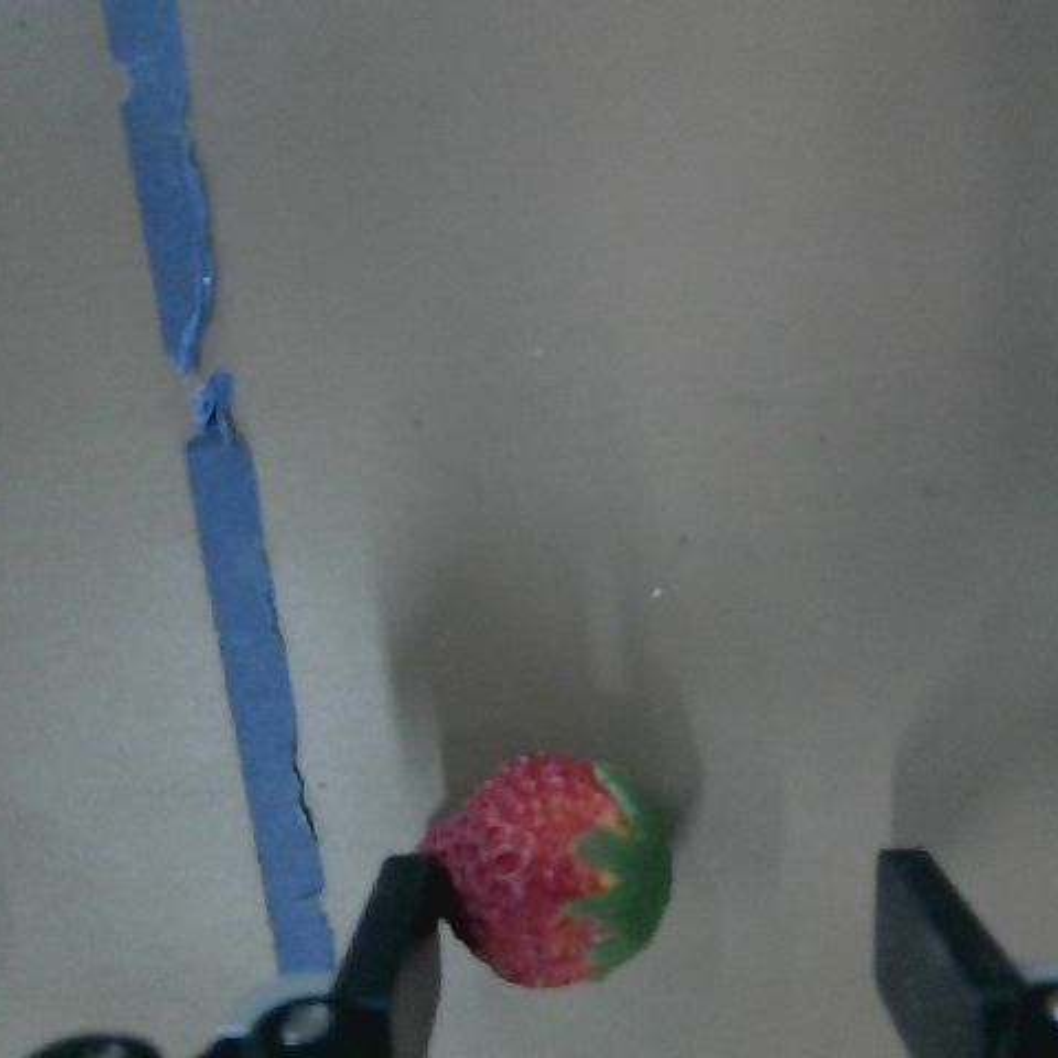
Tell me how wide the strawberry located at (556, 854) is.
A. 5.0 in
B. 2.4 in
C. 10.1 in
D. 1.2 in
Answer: D.
